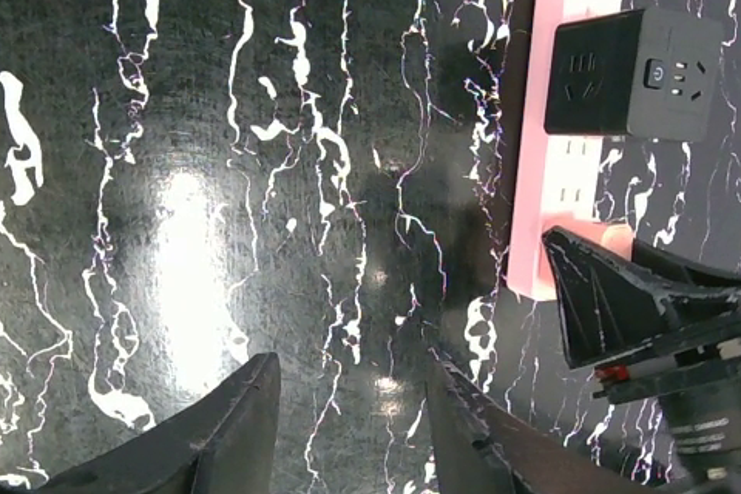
1. In the picture, is moving to the plug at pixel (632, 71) from the centre a move away from or towards the right edge?
towards
2. If the robot turns its camera a little to the left, does the plug move toward the middle of the view?
no
